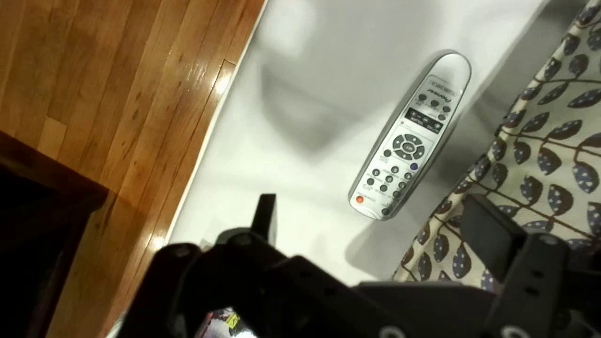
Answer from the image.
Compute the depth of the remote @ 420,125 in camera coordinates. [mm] approx. 313 millimeters
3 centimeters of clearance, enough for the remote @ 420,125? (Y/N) N
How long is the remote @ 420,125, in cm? approx. 16.5 centimeters
